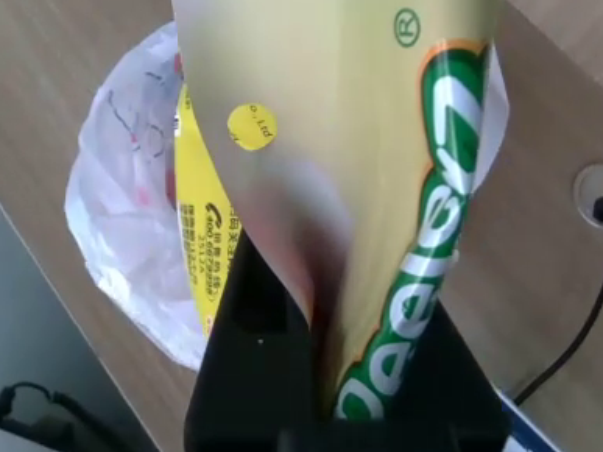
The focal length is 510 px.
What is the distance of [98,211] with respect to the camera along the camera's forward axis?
0.276 m

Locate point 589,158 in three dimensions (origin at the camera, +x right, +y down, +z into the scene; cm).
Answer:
(22.4, -5.4, 41.3)

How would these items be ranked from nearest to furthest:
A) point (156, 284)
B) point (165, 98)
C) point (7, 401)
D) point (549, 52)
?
1. point (156, 284)
2. point (165, 98)
3. point (549, 52)
4. point (7, 401)

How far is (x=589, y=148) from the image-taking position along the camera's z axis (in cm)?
41.4

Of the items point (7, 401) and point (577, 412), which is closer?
point (577, 412)

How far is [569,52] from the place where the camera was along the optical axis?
420 millimetres

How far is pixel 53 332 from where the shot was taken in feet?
3.161

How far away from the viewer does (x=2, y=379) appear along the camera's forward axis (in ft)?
3.058

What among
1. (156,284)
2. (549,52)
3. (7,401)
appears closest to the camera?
(156,284)

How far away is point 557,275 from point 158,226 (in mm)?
292

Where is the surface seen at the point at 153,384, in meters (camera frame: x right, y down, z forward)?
(-0.102, 0.108, 0.345)

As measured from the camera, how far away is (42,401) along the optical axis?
2.939 ft

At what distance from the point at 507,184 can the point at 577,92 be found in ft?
0.328

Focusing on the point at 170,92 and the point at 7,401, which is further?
the point at 7,401

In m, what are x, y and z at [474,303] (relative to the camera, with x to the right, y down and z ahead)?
(0.123, 0.055, 0.381)

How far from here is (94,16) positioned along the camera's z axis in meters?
0.417

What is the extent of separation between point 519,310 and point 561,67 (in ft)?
0.669

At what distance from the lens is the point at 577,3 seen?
1.255 ft

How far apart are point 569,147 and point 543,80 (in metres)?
0.060

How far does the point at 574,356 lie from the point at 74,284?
0.361 meters

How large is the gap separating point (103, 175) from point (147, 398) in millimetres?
156

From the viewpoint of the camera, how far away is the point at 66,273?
36.2cm
